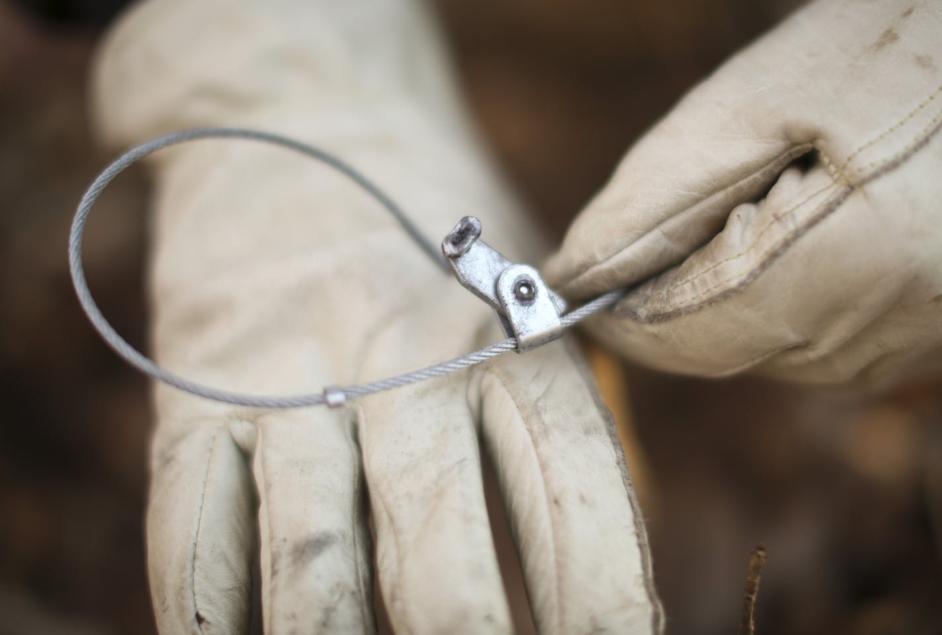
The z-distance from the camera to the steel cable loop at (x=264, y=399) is 179 mm.
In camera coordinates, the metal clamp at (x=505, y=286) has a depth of 178 mm.
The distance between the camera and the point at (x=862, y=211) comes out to 151 mm.
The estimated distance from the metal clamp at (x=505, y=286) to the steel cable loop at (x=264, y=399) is 63 mm.
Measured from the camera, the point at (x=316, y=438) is 188 mm away.
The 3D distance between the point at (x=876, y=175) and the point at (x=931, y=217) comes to 13 mm.
